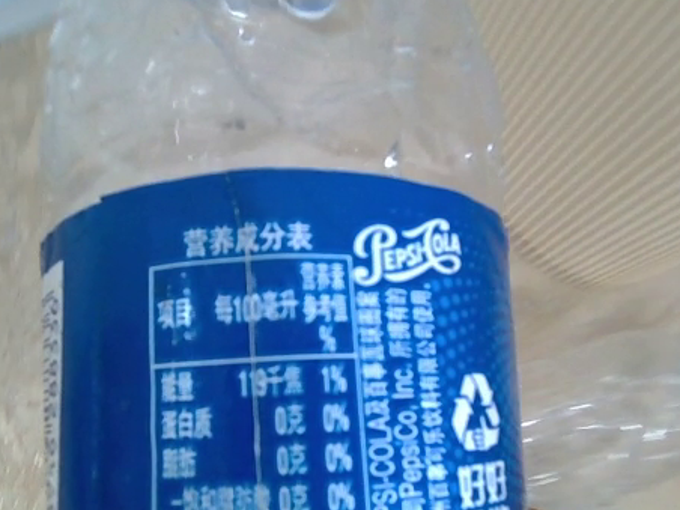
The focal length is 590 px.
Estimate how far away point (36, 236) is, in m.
0.25
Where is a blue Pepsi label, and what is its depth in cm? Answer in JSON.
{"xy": [286, 467], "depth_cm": 4.9}
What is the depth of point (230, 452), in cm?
4.9
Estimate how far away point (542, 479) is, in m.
0.26
